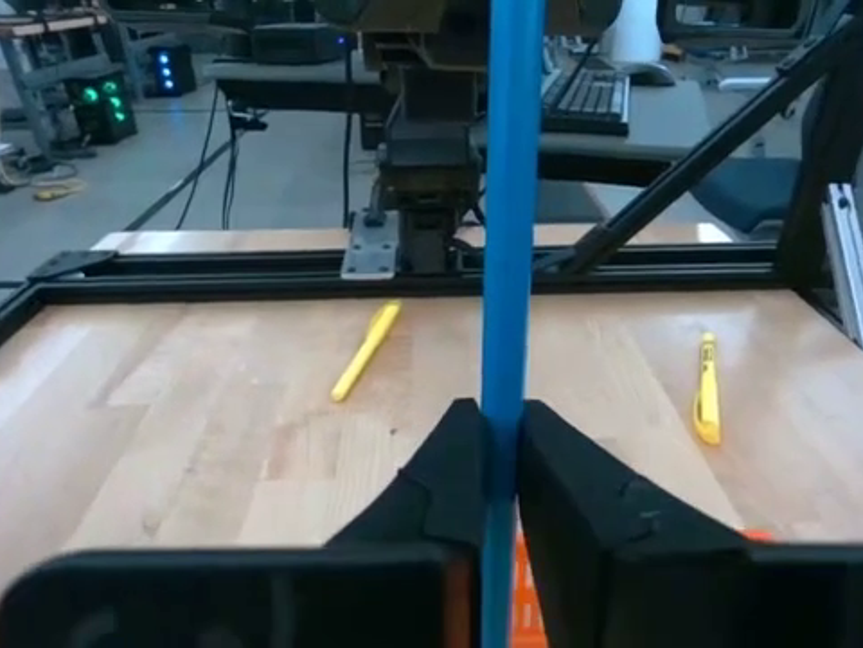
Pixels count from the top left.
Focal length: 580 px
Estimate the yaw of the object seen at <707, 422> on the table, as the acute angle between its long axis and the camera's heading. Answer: 23 deg
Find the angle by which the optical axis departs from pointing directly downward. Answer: 58 deg
